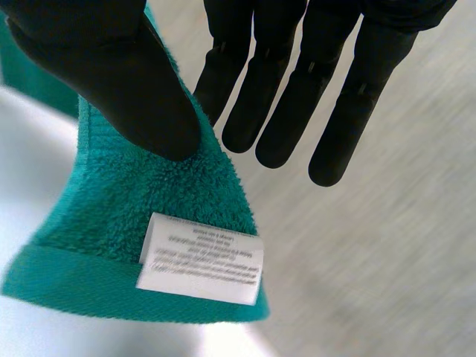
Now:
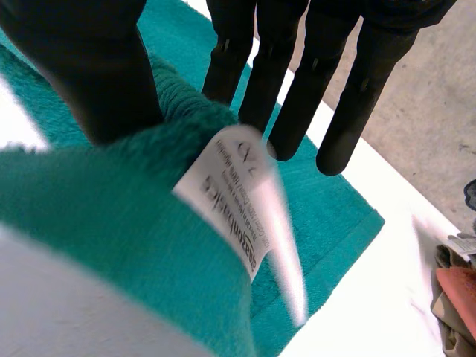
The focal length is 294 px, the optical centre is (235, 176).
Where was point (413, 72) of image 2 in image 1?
[281, 260]
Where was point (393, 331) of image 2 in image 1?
out of view
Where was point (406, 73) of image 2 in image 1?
[275, 259]
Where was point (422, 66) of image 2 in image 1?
[288, 256]
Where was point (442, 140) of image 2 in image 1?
[310, 330]
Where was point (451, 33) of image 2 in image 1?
[307, 231]
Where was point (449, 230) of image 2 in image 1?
out of view
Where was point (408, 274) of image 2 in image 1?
out of view
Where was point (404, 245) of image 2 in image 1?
out of view
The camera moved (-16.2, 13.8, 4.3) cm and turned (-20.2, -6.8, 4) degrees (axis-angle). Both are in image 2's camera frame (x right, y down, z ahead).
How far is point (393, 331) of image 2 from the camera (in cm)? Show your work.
Match in image 1: out of view, so can't triangulate
Depth by eye ≈ 19.9 cm
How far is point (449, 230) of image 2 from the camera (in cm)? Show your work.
Match in image 1: out of view, so can't triangulate
Depth by eye ≈ 46.8 cm
